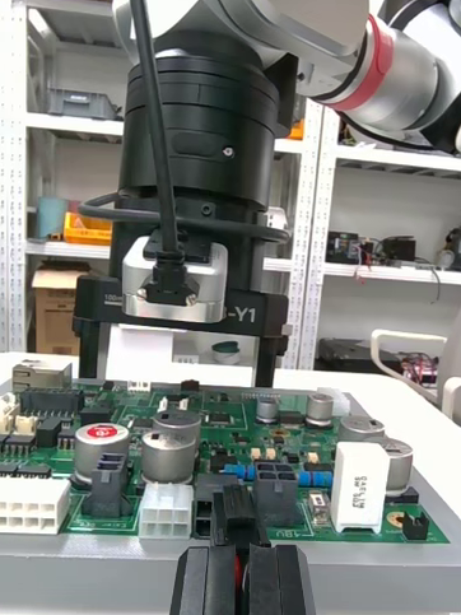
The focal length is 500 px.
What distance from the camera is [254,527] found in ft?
0.375

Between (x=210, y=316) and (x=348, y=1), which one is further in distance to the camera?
(x=348, y=1)

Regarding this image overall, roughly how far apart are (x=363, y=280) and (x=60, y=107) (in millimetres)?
1745

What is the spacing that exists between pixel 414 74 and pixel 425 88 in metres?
0.020

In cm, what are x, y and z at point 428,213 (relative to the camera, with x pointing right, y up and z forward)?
(116.1, 55.2, 290.1)

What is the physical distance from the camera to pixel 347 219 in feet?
9.467

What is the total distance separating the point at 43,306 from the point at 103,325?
92.53 inches

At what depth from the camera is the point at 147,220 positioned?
0.242m

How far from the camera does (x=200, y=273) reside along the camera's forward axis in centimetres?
19.8

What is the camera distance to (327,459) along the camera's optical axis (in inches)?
7.89

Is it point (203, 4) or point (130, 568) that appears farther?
point (203, 4)

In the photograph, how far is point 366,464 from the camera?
5.69 inches

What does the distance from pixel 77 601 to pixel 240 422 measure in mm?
117

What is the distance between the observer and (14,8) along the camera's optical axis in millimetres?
2225

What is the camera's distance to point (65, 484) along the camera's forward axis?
0.145 meters

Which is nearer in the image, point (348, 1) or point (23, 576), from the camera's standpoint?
point (23, 576)

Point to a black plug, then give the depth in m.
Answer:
(237, 518), 0.115 m

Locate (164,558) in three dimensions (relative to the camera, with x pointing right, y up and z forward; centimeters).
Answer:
(-1.7, -6.7, 13.0)
